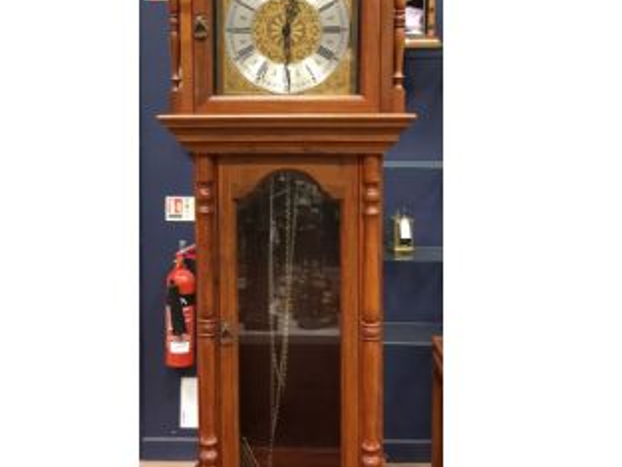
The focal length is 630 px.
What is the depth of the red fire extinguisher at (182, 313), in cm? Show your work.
Endpoints: (182, 247), (179, 369)
Actual size ≈ 38.2 cm
Apparent size = √((182 - 179)² + (369 - 247)²) = 122 px
Depth = focal length · actual size / apparent size = 630 · 38.2 / 122 = 197.3 cm
